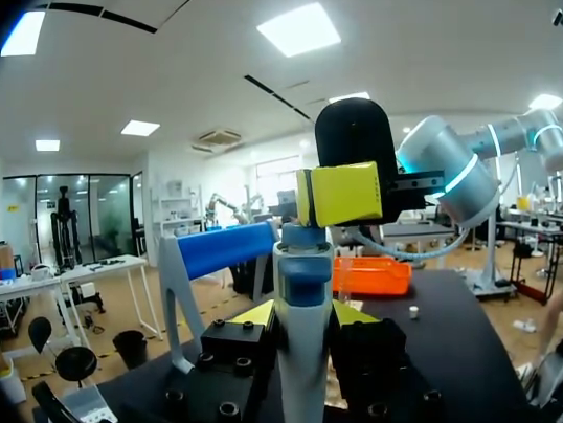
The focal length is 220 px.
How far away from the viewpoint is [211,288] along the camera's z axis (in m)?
2.95

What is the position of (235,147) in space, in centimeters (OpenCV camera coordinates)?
(-108.8, -151.4, 502.8)

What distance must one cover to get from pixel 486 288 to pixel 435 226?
91.7cm

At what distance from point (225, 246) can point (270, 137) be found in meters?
4.57

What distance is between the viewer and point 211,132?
3.98m

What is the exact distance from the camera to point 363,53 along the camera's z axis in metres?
1.84

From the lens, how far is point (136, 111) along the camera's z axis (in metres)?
2.51

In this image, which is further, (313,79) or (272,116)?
(272,116)

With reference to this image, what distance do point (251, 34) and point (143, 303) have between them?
3265mm

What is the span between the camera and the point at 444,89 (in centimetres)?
221.5

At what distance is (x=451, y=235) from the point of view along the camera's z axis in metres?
1.56

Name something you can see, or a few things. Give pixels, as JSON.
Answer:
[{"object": "pipette", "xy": [301, 344]}]

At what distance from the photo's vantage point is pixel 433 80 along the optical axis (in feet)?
6.75

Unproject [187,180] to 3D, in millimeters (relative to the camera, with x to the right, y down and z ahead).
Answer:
(-2300, -759, 5079)

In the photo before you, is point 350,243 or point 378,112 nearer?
point 378,112

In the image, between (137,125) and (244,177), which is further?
(244,177)

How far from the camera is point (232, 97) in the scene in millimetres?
2763

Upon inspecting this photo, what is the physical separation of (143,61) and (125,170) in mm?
4224
